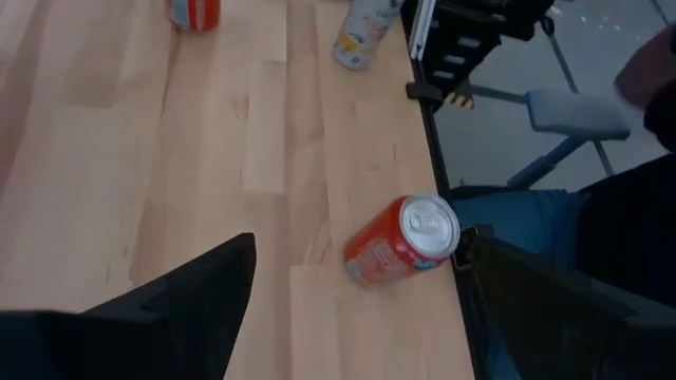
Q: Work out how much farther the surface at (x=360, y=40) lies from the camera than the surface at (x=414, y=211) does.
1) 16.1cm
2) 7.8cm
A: 1) 16.1cm
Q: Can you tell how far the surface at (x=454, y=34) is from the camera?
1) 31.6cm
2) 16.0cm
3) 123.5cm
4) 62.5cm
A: 4) 62.5cm
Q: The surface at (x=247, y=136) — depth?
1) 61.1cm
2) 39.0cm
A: 2) 39.0cm
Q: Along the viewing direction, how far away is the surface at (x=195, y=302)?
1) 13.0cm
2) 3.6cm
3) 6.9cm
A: 3) 6.9cm
